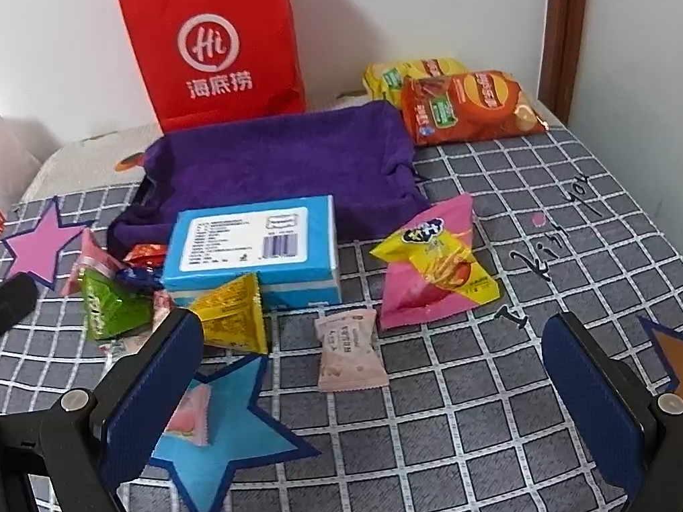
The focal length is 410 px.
> To switch this shot from landscape to portrait, suppose you rotate it a quarter turn to the right, clockwise. Would the yellow triangular packet located at x=231, y=314 then sit below or above the small pale pink packet located at x=349, y=348?
Options: above | below
above
> Of two statements, 'the yellow triangular packet located at x=231, y=314 is left of the centre' and 'the yellow triangular packet located at x=231, y=314 is right of the centre', which is false, the first or the second?
Options: the second | the first
the second
